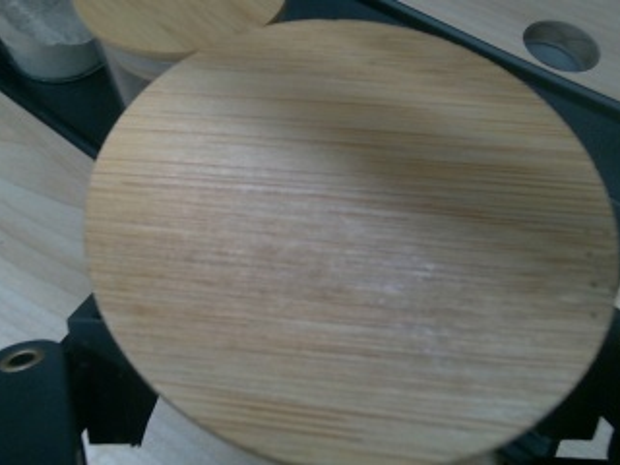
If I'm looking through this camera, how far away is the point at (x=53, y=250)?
approximately 18.9 cm

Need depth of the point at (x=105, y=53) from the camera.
approximately 12.4 cm

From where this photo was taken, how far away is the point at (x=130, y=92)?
approximately 13.9 cm

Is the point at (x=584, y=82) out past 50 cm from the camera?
no

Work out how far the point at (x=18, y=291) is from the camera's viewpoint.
approximately 17.9 cm

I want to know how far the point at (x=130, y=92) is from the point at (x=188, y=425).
approximately 12.6 cm

